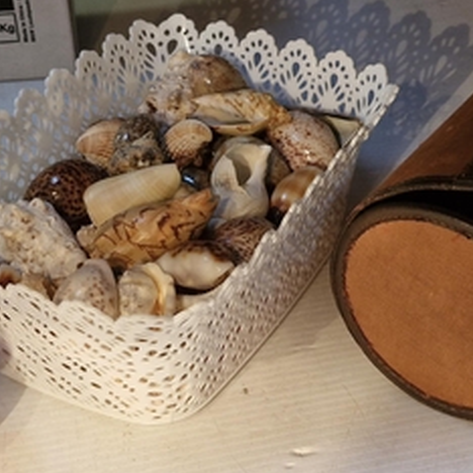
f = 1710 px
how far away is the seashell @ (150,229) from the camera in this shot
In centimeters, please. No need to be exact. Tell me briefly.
In this image, the depth of the seashell @ (150,229) is roughly 85 cm.
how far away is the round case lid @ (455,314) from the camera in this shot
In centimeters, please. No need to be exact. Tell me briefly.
In this image, the depth of the round case lid @ (455,314) is roughly 83 cm.
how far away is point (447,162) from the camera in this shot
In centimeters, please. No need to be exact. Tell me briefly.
In this image, the depth of point (447,162) is roughly 82 cm.
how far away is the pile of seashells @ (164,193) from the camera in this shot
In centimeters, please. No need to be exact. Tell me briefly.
In this image, the depth of the pile of seashells @ (164,193) is roughly 88 cm.
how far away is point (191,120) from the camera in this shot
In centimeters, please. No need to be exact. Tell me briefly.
In this image, the depth of point (191,120) is roughly 93 cm.
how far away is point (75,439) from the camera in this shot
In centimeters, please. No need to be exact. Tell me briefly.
In this image, the depth of point (75,439) is roughly 86 cm.
